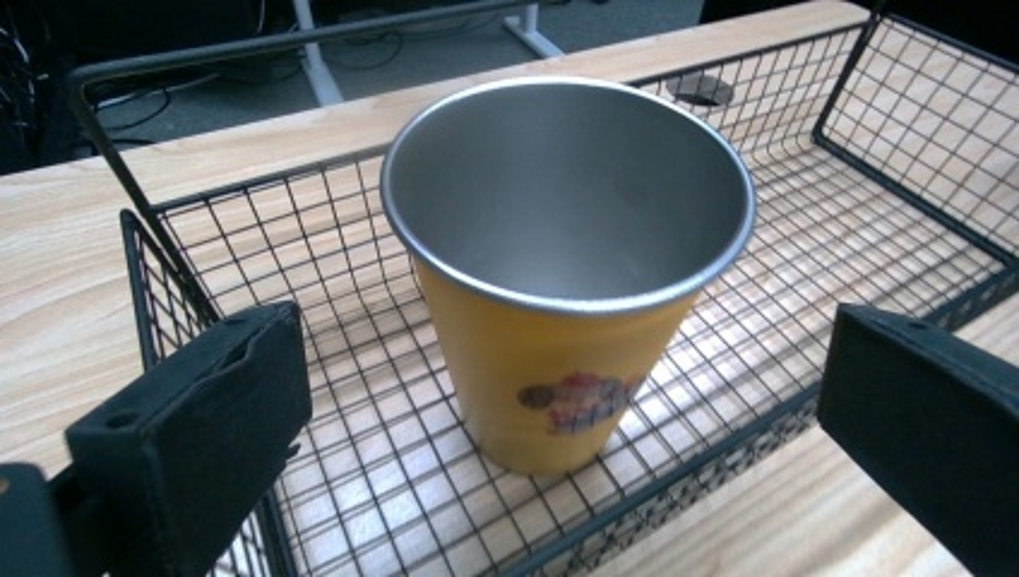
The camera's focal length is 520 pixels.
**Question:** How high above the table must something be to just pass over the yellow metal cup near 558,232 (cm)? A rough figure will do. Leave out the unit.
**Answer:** 11

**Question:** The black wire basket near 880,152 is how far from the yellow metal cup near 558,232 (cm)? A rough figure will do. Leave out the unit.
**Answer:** 28

